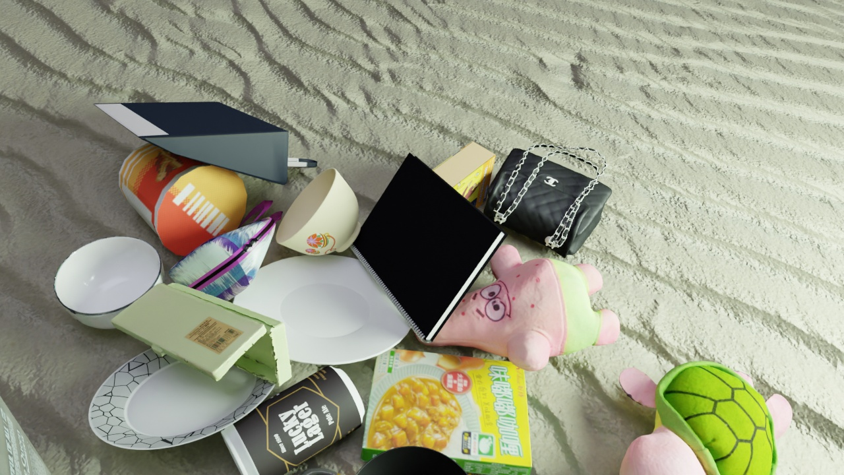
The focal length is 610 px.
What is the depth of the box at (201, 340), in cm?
62.6
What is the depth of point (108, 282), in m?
0.671
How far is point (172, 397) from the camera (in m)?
0.617
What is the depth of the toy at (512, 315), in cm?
70.5
